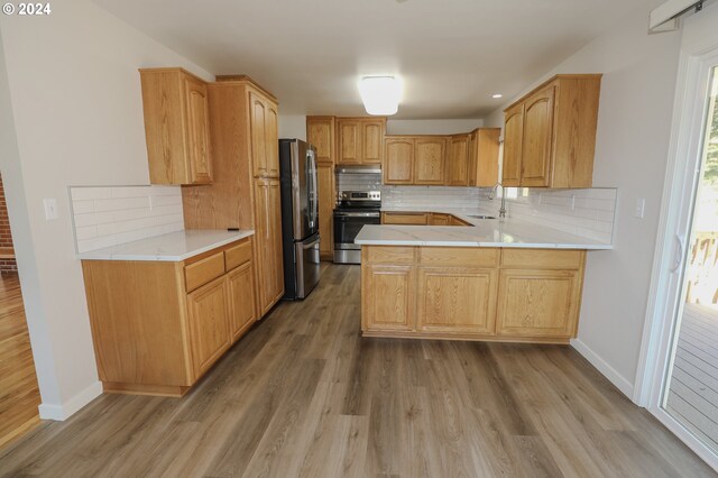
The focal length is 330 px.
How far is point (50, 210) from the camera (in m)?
1.800
